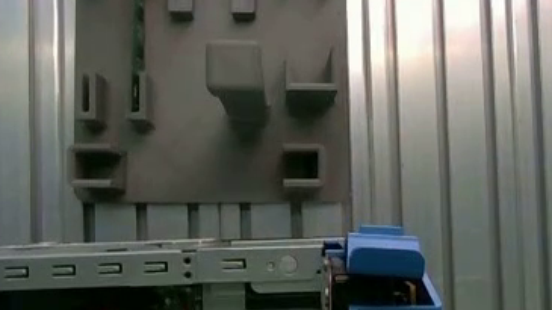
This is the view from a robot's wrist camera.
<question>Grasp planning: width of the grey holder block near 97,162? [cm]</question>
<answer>3.8</answer>
